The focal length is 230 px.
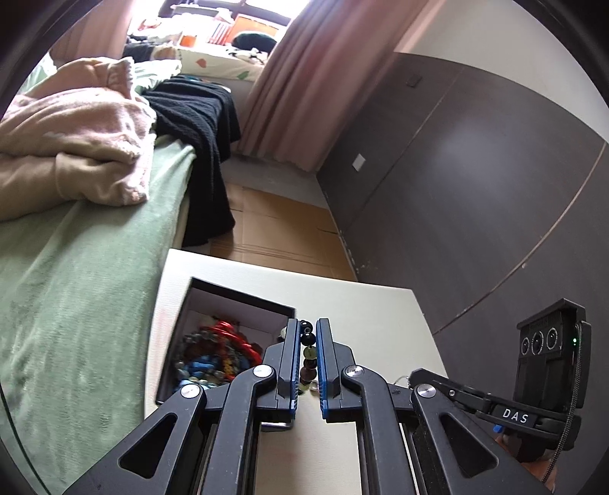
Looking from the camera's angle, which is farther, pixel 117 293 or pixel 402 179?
pixel 402 179

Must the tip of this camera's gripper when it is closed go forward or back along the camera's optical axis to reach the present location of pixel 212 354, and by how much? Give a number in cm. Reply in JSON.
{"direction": "forward", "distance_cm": 4.7}

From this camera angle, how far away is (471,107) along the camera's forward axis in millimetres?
578

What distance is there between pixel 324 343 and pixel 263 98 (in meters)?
1.404

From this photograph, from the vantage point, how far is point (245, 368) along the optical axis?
0.187 m

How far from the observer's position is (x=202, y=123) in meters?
0.474

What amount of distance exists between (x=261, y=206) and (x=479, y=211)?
0.955 meters

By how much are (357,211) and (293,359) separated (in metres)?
1.150

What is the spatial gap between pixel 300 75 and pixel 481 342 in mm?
1492

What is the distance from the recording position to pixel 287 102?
1140 millimetres

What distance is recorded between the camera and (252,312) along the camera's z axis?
0.695 feet

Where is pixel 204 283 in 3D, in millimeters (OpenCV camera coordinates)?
(-87, 16, 187)

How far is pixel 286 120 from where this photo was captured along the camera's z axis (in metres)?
1.240

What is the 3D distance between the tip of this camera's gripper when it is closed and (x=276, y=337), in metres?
0.119

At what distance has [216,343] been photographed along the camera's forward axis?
18.1 centimetres

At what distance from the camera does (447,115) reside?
27.06 inches

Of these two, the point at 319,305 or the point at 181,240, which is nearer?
the point at 319,305

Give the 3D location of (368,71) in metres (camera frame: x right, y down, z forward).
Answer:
(0.371, -1.151, 1.008)

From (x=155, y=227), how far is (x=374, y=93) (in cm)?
147.0

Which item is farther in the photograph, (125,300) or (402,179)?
(402,179)

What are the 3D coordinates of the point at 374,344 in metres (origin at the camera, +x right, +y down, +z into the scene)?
(0.094, 0.110, 0.302)

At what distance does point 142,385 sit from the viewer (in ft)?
0.506

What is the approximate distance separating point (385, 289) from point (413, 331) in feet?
0.295

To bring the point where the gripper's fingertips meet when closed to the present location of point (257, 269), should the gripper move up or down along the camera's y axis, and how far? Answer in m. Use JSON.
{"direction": "up", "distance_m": 0.029}

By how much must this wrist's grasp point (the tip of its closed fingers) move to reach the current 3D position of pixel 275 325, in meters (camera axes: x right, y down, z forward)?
(-0.031, 0.026, 0.096)

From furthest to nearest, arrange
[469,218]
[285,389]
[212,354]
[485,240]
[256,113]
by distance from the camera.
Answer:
[256,113] → [469,218] → [485,240] → [212,354] → [285,389]

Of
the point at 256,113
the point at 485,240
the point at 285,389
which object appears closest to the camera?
the point at 285,389
